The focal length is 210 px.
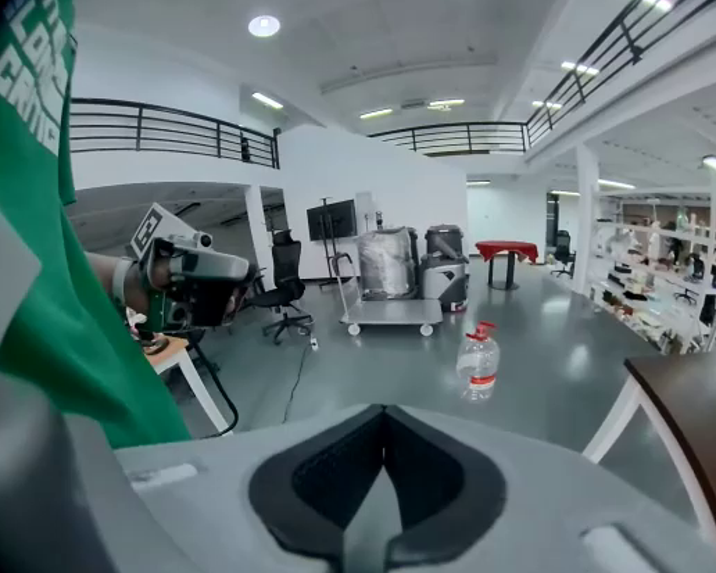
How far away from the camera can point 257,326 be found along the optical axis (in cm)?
288.6

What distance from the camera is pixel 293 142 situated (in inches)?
171.23

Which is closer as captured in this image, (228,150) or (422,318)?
(422,318)

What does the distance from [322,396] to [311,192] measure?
14.204 ft

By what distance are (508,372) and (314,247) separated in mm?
4501

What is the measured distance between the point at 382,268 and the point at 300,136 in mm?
3916

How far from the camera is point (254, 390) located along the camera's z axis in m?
1.551

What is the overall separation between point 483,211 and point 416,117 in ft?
11.446

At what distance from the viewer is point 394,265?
2.615 metres

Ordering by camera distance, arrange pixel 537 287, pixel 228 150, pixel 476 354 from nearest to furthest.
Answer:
pixel 476 354 → pixel 537 287 → pixel 228 150

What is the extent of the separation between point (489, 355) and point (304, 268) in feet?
15.609

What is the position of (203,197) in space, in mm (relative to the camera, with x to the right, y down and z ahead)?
(-3586, -2083, 4212)

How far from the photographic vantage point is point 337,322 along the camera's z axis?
8.684ft

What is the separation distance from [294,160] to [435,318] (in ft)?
15.288

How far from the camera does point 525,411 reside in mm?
913

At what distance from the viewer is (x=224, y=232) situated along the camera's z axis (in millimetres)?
7607

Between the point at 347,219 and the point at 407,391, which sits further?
the point at 347,219

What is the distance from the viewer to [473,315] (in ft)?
7.481

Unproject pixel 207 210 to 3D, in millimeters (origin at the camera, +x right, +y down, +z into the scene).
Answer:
(-4372, -2251, 5383)

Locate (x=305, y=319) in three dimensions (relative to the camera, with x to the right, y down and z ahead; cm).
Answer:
(-73.0, 45.7, 287.2)

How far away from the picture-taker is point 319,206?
14.882 feet

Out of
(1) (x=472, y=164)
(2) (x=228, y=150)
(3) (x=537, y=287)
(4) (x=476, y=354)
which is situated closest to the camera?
(4) (x=476, y=354)

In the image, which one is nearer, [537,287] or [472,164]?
[537,287]
